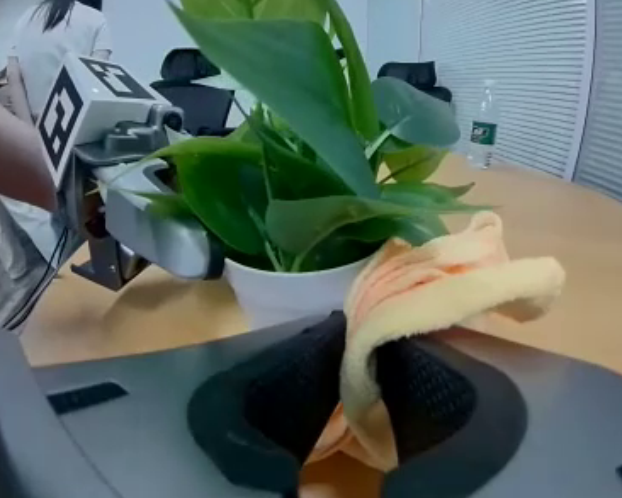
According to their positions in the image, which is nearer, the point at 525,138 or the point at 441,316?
the point at 441,316

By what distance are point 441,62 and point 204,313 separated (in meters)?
1.501

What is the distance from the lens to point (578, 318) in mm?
159

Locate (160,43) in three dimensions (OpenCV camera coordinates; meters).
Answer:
(-1.654, -1.942, 1.971)

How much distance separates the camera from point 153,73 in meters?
2.130

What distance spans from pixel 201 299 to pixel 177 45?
9.753ft

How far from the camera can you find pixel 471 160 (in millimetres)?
561

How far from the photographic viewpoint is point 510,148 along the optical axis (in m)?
0.738

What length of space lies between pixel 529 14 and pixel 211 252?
45.31 inches

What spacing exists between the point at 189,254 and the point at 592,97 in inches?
37.61

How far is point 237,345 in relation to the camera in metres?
0.086

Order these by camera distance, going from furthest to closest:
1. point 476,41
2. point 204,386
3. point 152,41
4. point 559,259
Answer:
point 152,41, point 476,41, point 559,259, point 204,386

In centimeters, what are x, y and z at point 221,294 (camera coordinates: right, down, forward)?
(-8.3, 4.4, 24.7)

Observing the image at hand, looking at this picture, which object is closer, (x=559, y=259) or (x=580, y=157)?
(x=559, y=259)

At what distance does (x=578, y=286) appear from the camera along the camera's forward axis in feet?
0.614

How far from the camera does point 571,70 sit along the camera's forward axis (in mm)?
393

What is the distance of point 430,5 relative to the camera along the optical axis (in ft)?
3.026

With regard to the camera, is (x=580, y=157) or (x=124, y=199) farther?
(x=580, y=157)

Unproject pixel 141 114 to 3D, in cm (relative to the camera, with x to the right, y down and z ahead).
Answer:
(-12.9, -9.0, 16.1)

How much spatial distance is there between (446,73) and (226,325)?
4.702 feet

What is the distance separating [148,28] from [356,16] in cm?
217.1

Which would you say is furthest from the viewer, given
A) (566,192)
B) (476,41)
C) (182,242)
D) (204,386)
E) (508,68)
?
(476,41)

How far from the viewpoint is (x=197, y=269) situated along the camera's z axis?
114 mm
